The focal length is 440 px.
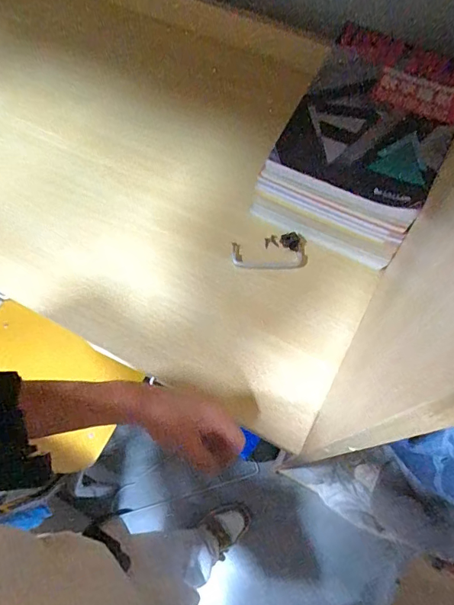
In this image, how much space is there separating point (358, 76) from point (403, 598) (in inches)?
45.29

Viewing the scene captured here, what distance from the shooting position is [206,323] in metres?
0.623

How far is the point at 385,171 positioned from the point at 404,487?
0.728 meters

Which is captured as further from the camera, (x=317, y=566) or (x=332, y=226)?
(x=317, y=566)

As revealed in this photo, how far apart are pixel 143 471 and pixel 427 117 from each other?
43.86 inches

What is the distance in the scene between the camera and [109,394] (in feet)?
1.394

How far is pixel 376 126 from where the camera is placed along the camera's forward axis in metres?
0.598

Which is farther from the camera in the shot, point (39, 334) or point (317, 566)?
point (317, 566)

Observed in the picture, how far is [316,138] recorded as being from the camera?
59.0cm

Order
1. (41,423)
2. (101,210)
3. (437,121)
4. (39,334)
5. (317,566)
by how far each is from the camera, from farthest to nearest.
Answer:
(317,566), (39,334), (101,210), (437,121), (41,423)

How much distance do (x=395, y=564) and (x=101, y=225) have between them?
44.13 inches

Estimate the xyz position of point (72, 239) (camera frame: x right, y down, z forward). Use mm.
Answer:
(-247, -101, 705)

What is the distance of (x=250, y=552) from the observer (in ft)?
3.865

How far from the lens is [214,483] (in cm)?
123.7

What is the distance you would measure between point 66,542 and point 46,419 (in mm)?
108

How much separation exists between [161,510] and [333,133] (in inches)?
41.90

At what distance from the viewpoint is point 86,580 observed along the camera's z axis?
0.337 metres

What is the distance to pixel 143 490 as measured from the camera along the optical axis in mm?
1235

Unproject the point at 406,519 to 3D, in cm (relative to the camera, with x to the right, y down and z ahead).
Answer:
(39.5, 47.8, 95.5)

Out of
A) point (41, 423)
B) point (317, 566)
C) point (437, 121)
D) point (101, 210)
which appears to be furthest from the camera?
point (317, 566)

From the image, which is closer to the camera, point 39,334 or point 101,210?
point 101,210

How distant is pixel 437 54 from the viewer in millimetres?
618

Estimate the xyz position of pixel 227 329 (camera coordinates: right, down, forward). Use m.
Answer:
(0.001, 0.038, 0.618)
